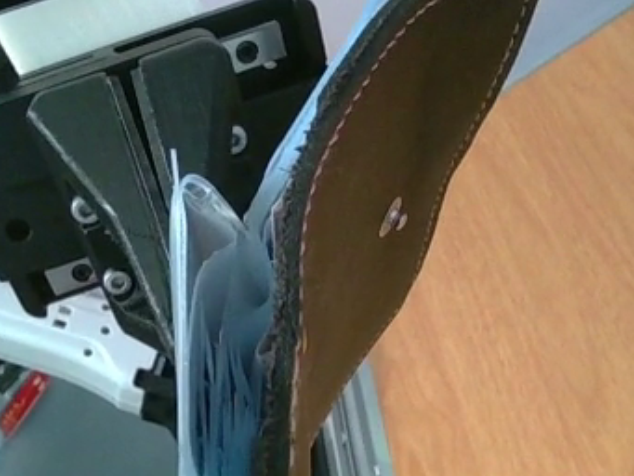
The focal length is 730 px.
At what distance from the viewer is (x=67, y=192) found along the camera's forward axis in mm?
172

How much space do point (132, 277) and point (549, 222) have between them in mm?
429

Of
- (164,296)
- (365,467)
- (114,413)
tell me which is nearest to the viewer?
(164,296)

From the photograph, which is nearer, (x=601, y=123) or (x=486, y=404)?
(x=486, y=404)

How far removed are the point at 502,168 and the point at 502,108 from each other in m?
0.071

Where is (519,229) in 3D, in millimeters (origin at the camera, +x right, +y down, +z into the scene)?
(149, -5, 562)

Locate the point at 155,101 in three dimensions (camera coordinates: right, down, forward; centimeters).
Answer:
(-3.4, -2.9, 15.4)

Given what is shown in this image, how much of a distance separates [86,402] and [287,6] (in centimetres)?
69.3

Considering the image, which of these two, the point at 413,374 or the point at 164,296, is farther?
the point at 413,374

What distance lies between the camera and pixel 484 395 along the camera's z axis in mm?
494

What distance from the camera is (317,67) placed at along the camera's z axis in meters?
0.195

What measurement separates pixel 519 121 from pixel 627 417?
0.929ft

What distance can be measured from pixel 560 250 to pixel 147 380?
297 millimetres

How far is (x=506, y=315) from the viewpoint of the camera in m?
0.522

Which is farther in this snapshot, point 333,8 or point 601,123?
point 333,8

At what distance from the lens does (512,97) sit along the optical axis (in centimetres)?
65.4

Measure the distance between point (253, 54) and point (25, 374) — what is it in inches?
32.57

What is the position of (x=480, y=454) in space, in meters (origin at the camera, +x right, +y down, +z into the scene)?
(0.103, 0.138, 0.469)

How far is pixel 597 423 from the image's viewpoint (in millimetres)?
437

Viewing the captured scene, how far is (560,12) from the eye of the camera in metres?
0.697

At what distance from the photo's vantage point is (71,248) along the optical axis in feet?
0.618

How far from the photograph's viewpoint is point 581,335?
47.8 centimetres

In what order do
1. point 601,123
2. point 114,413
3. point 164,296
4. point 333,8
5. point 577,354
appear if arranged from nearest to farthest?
1. point 164,296
2. point 577,354
3. point 601,123
4. point 333,8
5. point 114,413
